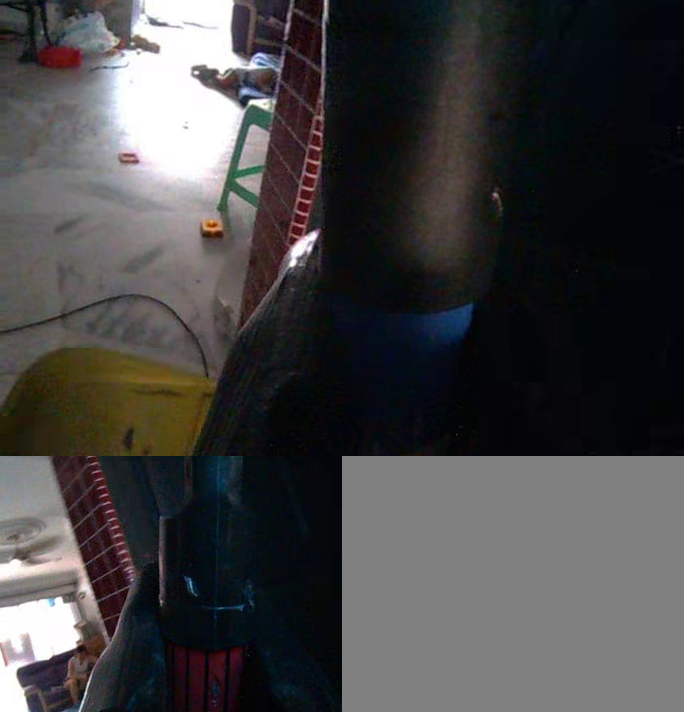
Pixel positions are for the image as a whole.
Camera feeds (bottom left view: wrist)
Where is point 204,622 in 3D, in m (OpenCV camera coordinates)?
(0.007, 0.008, 0.061)

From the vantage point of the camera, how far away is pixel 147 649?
0.06 meters

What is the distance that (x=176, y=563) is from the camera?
61 millimetres

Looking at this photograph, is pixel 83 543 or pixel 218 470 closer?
pixel 218 470

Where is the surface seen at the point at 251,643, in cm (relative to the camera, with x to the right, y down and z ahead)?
(1.7, 1.3, 6.2)

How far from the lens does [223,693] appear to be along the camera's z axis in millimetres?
64

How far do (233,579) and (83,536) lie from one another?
83.5cm

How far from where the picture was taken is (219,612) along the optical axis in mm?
60

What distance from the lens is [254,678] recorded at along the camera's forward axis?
59 mm

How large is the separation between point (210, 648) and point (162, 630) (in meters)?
0.01

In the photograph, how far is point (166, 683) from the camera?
6.6cm

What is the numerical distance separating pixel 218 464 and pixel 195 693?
0.162 ft

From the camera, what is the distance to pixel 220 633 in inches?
2.39

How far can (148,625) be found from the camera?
65 millimetres

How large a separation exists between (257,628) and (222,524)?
0.077ft

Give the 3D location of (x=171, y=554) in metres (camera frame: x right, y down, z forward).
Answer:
(0.000, -0.006, 0.062)

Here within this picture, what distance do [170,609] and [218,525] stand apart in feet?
0.07

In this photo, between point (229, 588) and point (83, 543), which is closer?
point (229, 588)

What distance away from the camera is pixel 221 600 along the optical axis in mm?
60

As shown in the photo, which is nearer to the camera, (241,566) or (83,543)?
(241,566)
